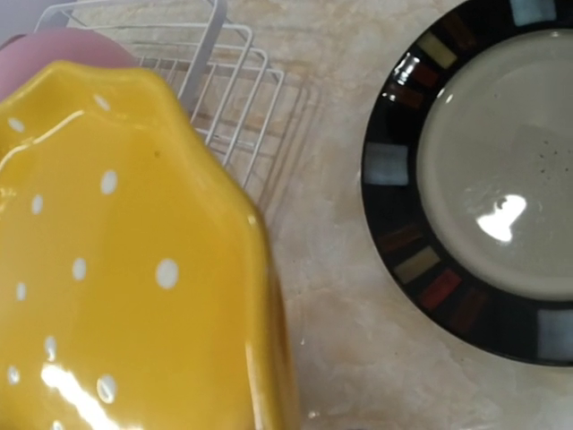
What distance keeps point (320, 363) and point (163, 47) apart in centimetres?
37.8

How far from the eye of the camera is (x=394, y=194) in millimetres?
273

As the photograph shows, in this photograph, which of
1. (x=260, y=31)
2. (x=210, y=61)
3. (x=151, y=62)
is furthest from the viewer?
(x=151, y=62)

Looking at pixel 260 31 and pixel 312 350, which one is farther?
pixel 260 31

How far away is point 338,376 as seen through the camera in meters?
0.294

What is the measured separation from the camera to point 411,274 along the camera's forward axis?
254mm

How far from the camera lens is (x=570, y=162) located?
0.226m

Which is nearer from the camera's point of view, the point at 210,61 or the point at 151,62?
the point at 210,61

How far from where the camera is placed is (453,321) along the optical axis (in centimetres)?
23.3

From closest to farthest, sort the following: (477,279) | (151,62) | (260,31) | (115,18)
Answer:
(477,279) < (260,31) < (151,62) < (115,18)

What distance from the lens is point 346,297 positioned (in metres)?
0.302

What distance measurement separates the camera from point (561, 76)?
0.235m

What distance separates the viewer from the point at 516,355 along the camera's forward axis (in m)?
0.210

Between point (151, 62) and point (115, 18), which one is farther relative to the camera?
point (115, 18)

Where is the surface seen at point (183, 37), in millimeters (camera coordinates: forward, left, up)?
(470, 107, 193)

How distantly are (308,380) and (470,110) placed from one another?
0.680 feet

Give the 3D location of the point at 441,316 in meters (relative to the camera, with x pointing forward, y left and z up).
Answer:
(0.237, -0.087, -0.055)

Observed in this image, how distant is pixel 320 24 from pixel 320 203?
15.2cm

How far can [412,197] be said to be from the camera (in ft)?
0.885

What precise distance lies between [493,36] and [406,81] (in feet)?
0.204

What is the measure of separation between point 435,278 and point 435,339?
4.3 cm

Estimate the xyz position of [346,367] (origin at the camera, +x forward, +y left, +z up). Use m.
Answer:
(0.292, -0.042, -0.101)

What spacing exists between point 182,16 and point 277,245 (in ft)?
0.979
